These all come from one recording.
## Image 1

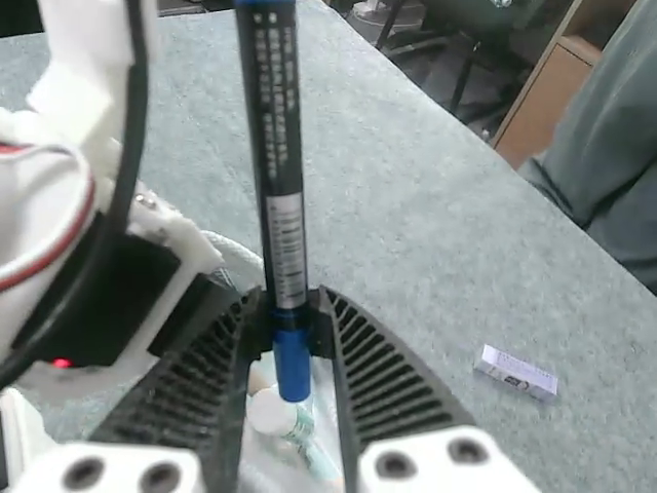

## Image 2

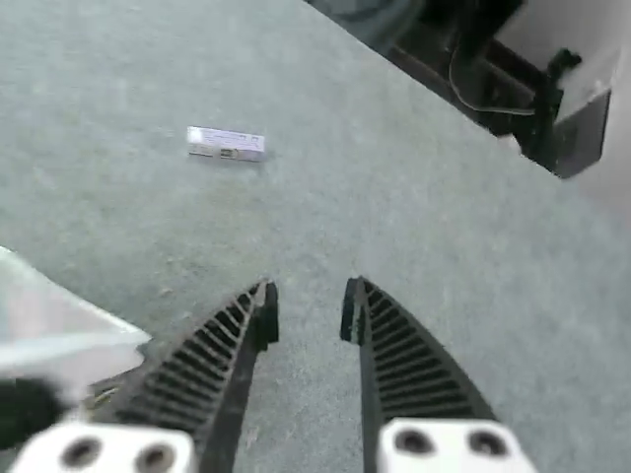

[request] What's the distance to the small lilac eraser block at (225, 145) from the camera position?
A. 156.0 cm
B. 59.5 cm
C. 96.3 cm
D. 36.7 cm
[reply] D
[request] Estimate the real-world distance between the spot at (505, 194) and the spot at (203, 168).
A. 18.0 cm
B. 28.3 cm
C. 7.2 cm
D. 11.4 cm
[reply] B
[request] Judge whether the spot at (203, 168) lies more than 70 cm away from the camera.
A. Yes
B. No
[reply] B
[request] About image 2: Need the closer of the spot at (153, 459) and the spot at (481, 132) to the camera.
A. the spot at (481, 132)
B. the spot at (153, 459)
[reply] B
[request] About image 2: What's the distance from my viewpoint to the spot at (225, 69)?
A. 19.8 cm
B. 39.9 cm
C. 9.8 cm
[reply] B
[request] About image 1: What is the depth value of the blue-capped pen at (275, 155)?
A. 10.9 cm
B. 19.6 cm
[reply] A
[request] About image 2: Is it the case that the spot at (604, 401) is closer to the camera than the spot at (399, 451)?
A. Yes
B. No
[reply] B
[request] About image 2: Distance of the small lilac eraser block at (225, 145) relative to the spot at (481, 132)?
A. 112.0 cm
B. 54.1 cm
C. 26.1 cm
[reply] C
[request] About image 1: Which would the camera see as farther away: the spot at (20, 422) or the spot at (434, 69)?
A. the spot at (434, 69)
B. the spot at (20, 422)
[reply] A
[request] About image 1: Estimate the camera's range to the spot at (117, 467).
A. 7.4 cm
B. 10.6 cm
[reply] A
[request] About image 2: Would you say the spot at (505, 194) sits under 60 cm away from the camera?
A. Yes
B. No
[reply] A
